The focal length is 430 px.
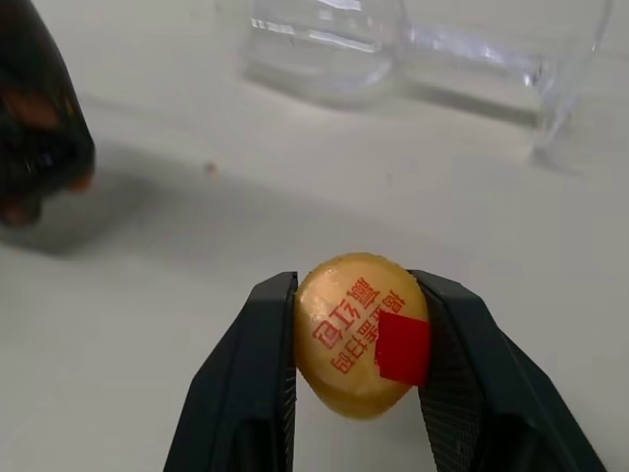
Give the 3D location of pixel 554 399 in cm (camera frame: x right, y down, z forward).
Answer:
(3.5, 2.4, 6.2)

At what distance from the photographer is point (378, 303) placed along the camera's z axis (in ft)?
0.261

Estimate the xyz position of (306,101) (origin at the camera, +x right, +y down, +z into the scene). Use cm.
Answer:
(-0.5, -7.9, 25.3)

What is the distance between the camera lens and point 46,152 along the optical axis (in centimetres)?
15.2

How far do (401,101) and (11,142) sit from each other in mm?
192

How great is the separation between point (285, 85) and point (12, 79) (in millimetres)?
156

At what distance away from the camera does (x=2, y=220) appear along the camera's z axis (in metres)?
0.166

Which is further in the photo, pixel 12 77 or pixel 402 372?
pixel 12 77

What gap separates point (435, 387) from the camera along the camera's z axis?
3.14 inches

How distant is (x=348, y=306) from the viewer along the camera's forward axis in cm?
7.9

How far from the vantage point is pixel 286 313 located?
7.8 centimetres

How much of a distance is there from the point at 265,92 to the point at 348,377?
21.6cm

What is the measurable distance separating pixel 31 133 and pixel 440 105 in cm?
20.1

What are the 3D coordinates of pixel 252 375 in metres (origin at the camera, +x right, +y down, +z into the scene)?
(-0.009, 0.021, 0.064)

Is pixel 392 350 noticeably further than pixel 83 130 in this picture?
No

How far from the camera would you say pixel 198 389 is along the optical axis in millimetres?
64

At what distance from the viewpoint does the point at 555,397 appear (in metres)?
0.063

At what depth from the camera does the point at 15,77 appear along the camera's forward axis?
132 mm

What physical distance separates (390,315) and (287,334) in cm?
2.0
